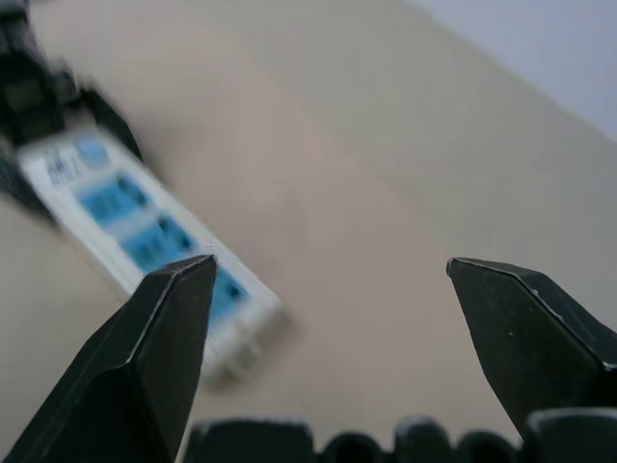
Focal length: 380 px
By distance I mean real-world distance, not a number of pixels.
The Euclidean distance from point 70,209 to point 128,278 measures 2 inches.
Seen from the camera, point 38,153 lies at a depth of 9 inches.
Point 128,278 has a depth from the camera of 8 inches.
